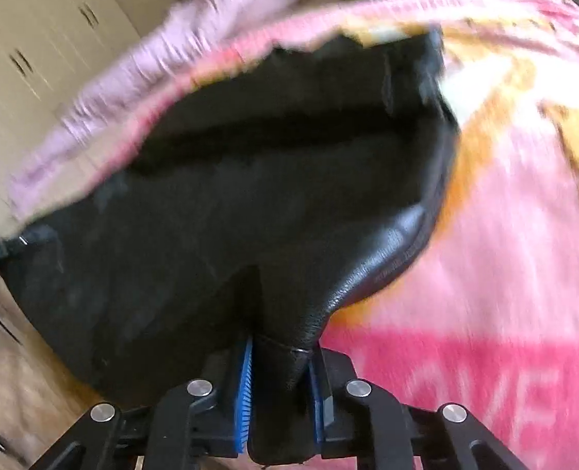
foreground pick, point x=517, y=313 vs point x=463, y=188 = Point x=517, y=313.
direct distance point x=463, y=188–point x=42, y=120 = 2.536 metres.
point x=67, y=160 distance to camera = 0.904 metres.
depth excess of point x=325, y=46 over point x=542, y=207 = 0.261 metres.
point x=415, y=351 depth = 0.157 metres.
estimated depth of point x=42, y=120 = 1.668 metres.
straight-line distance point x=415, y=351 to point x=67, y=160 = 1.184 metres.
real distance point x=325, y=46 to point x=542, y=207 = 0.395 metres.
